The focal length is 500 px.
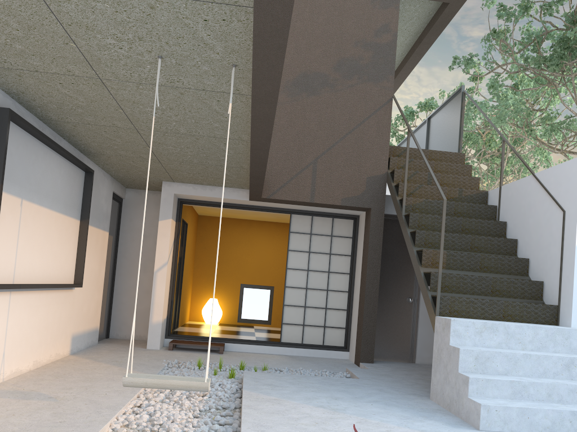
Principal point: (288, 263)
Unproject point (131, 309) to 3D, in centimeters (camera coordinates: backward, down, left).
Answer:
(-719, 67, 227)

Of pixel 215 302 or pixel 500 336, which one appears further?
pixel 215 302

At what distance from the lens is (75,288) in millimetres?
5462

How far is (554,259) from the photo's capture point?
4.63m

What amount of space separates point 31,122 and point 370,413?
3.56 m

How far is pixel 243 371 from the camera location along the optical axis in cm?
499

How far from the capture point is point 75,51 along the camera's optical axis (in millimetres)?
2843

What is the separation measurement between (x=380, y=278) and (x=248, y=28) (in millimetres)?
4798

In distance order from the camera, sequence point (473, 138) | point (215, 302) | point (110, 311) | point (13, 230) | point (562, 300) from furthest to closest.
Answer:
point (473, 138)
point (215, 302)
point (110, 311)
point (562, 300)
point (13, 230)

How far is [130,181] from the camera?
21.9ft

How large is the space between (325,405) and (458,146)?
15.5ft

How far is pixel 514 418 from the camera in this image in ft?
11.3

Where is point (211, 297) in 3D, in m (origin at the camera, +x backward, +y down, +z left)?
(-9.62, 0.67, 1.49)

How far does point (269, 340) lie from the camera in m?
7.40

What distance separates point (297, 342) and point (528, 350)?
349 centimetres

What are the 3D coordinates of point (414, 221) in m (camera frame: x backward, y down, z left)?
(-5.45, -0.45, -1.38)

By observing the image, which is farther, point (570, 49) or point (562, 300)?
point (570, 49)

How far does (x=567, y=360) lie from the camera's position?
12.9ft

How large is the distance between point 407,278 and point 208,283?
13.9ft

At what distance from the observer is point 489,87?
7.71 meters

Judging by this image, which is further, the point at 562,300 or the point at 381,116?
the point at 381,116

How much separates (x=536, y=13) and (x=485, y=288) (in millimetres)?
4078

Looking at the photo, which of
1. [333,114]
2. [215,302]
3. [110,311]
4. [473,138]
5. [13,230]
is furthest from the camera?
[473,138]
